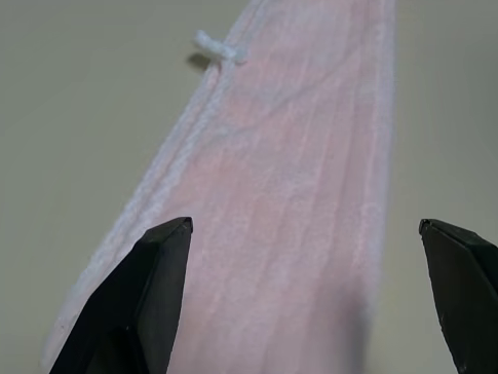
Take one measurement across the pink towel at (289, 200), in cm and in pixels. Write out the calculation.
Actual size ≈ 14.0 cm
Opposite edges: (173, 130), (379, 255)
Apparent size = √((379 − 173)² + (255 − 130)²) = 241 px
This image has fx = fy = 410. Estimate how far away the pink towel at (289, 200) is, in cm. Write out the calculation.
Depth = focal length × actual size ÷ apparent size = 410 × 14.0 ÷ 241 = 23.8 cm
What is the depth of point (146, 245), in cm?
10.1
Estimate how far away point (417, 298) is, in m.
0.186
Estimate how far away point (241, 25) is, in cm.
33.6
